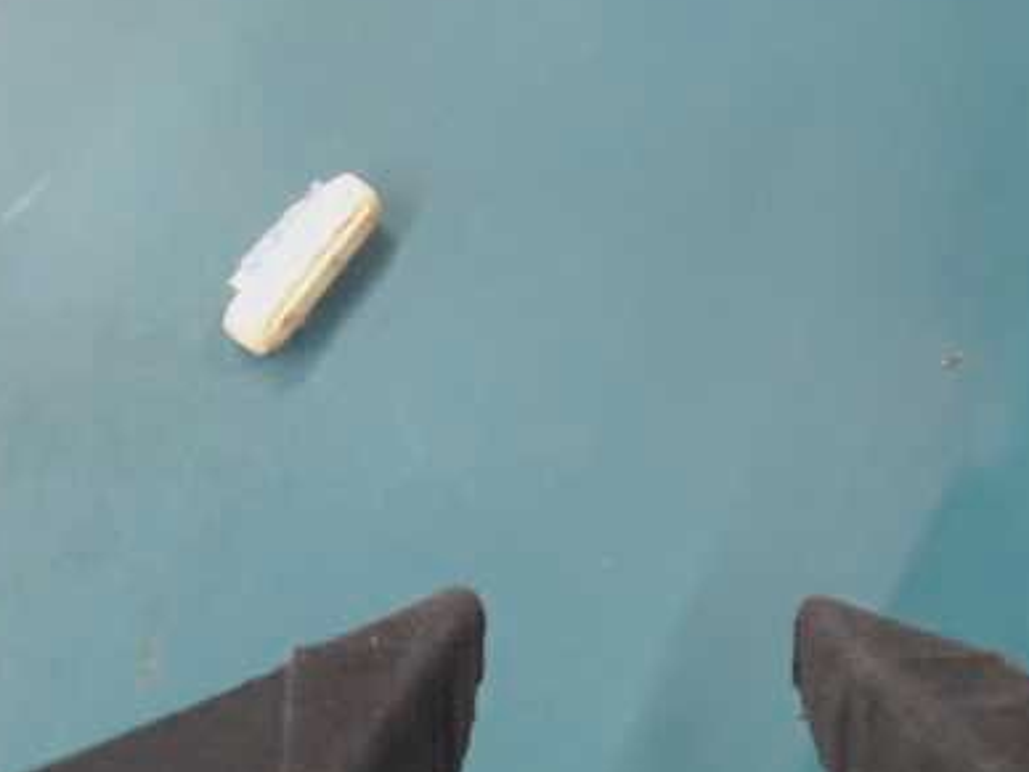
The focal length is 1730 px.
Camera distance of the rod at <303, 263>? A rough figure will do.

Approximately 21 cm.

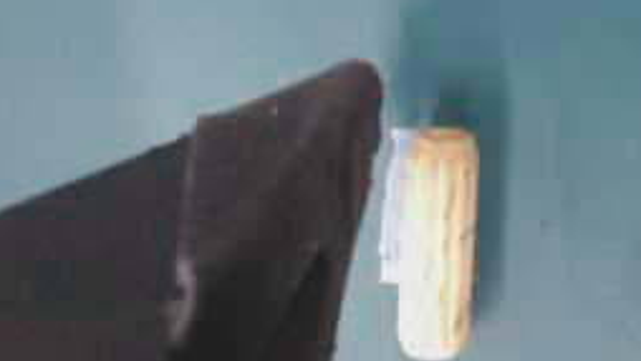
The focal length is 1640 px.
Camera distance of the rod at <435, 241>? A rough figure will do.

Approximately 16 cm.

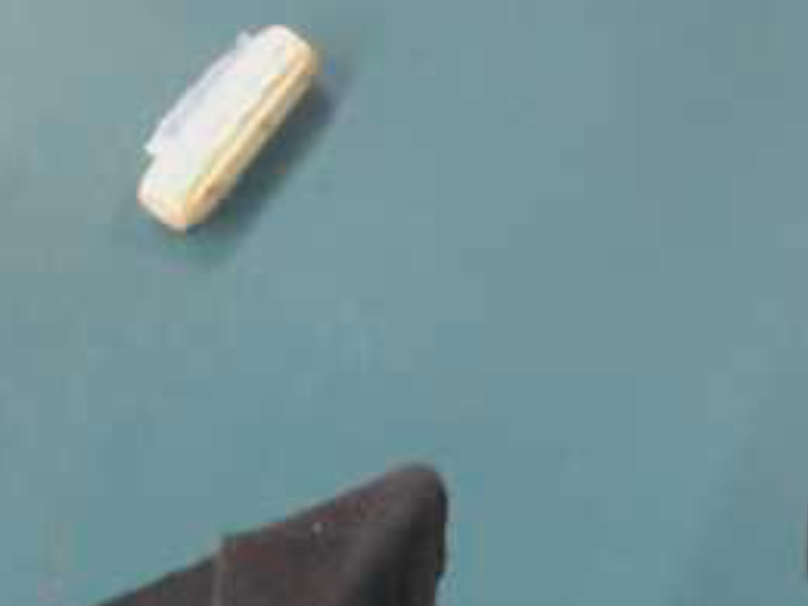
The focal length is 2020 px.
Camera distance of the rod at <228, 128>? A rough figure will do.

Approximately 21 cm.

